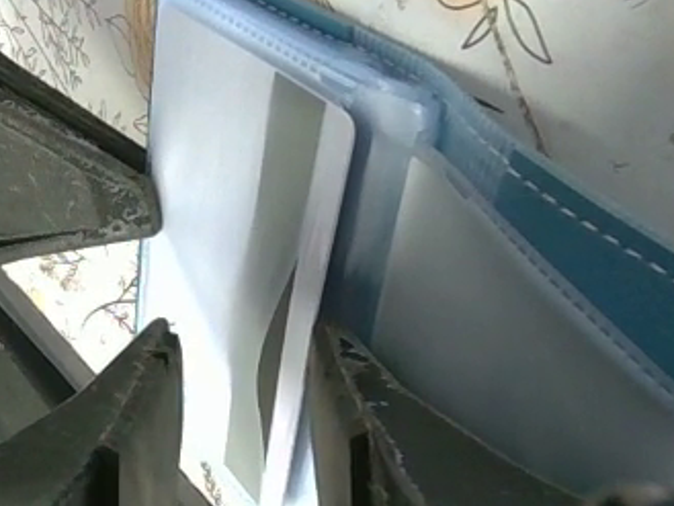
Which one's nearer, the spot at (550, 134) or the spot at (216, 334)?
=> the spot at (550, 134)
300 millimeters: is the spot at (197, 5) farther than that from the camera? Answer yes or no.
=> no
camera to the spot at (474, 50) distance pls
Report lengths in millimeters.
=> 123 millimeters
camera to the spot at (339, 33) distance pls
Report lengths in millimeters.
=> 140 millimeters
how far apart the spot at (216, 334) and the spot at (339, 33)
Report lengths in millimeters.
=> 64 millimeters
what is distance of the spot at (234, 89) to the camera
Report lengths in millimeters.
=> 148 millimeters
The spot at (330, 107) is less than 210 millimeters from camera, true? Answer yes or no.
=> yes
